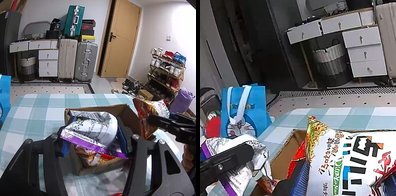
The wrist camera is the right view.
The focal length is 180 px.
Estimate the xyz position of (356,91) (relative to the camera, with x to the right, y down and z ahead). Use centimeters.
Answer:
(64.3, -7.4, 190.9)

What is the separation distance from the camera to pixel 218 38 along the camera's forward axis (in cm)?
306.7

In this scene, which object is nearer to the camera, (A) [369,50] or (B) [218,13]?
(A) [369,50]

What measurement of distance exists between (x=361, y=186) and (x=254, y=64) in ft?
9.713

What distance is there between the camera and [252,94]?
2.346 ft

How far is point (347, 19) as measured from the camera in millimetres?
1748

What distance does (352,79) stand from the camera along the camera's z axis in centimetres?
222.6

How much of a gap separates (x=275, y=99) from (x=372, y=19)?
168.5 cm

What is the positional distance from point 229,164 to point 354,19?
1.884 meters

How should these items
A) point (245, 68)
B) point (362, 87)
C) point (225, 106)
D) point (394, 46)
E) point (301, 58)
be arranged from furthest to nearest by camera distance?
point (245, 68)
point (301, 58)
point (362, 87)
point (394, 46)
point (225, 106)

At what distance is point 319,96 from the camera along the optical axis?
2.159 metres

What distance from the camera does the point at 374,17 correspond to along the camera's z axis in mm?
1574

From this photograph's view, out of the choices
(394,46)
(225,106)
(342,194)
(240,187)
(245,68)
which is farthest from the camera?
(245,68)

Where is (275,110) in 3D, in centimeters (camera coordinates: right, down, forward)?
(-28.3, 15.2, 226.1)

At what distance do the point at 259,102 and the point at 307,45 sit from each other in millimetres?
1794

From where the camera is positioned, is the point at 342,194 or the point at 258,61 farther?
the point at 258,61

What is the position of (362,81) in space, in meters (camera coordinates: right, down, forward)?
(0.765, -0.205, 2.076)

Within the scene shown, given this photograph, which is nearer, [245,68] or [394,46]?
[394,46]

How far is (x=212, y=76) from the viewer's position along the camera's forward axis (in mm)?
3474

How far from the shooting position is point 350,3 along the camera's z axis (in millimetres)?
1732

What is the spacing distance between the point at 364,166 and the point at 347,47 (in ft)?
6.477

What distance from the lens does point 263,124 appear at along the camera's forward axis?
2.404ft

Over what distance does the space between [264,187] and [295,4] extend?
103.68 inches
